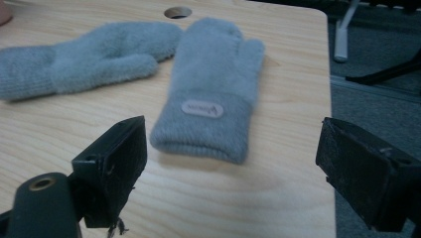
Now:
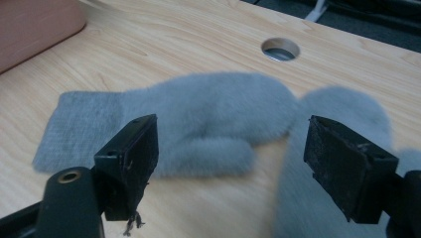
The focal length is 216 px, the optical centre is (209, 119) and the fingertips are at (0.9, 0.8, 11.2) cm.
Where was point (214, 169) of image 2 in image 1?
[129, 72]
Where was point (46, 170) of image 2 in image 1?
out of view
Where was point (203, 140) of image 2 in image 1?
[118, 58]
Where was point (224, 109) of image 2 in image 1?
[132, 39]
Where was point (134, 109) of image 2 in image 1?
[64, 49]
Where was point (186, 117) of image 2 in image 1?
[103, 45]
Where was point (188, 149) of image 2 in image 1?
[108, 63]
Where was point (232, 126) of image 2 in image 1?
[138, 48]
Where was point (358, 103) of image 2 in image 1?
[219, 23]
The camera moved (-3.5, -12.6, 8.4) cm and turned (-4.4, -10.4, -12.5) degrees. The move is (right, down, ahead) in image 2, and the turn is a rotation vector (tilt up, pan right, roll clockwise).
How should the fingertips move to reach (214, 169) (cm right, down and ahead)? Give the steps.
Same point in image 1: (129, 72)
Lens distortion: small
Without the rotation = (129, 72) rotated by (4.4, 10.4, 12.5) degrees = (183, 45)
Parallax in y = 45 - 169 = -124 px
Pixels from centre = 45 - 119 = -74 px
Depth = (focal length * move down - pixels from centre * move ahead) / parallax = (216 * (-12.6) - (-74) * 8.4) / (-124) = (-2721.6 - (-621.6)) / (-124) = -2100 / (-124) = 16.9 cm
Right of the camera = (x - centre x) * depth / focal length = (214 - 209) * 16.9 / 216 = 0.4 cm
Down from the camera = (y - centre y) * depth / focal length = (169 - 119) * 16.9 / 216 = 3.9 cm
Offset = (right, down, depth) - fingertips = (0.4, 3.9, 16.9) - (0.9, 0.8, 11.2) = (-0.5, 3.1, 5.7) cm
Between the fingers? no
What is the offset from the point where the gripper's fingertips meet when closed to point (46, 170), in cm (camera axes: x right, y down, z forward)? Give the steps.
Same point in image 1: out of view, so can't triangulate
Depth ~ 16.3 cm
Right of the camera ~ -12.5 cm
Down from the camera ~ 3.9 cm
Offset = (right, down, depth) - fingertips = (-12.5, 3.9, 16.3) - (0.9, 0.8, 11.2) = (-13.4, 3.1, 5.1) cm
Between the fingers? no
